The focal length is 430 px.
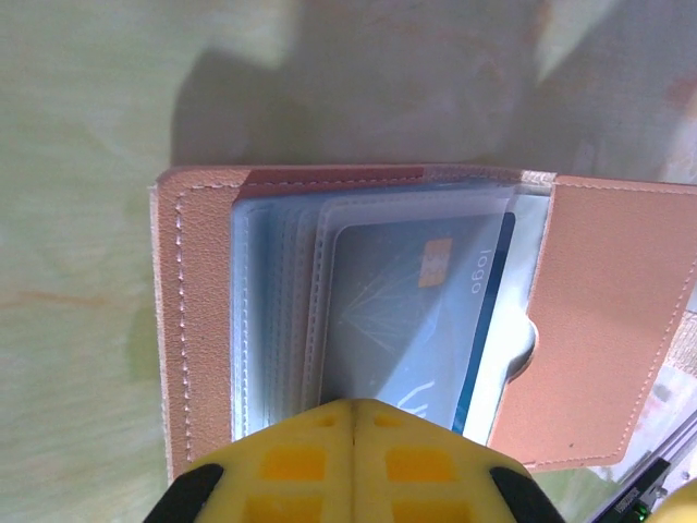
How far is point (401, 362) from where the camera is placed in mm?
99

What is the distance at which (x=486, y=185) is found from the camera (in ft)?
0.330

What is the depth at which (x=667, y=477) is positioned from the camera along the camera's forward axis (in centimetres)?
47.8

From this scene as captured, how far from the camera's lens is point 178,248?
71 mm

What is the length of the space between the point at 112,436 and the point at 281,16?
81 mm

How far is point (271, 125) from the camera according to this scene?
7.8 cm

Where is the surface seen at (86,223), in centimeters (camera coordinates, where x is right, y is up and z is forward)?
(-4.0, 0.6, 6.5)

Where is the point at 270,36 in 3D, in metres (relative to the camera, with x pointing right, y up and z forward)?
(-0.013, 0.038, 0.072)

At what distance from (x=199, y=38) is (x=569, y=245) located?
0.111 meters

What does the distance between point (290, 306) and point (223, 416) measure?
0.028 m

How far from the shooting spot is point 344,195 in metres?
0.077

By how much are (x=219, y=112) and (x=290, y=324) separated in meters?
0.039

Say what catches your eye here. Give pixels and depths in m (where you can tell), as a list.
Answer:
- clear sleeves [285,316]
- blue card [403,316]: 0.094 m

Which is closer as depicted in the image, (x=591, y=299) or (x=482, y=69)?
(x=482, y=69)

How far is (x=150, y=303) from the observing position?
7.5 centimetres

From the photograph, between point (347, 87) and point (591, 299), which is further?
point (591, 299)

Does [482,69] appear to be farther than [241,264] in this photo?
Yes

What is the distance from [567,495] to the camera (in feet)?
0.933
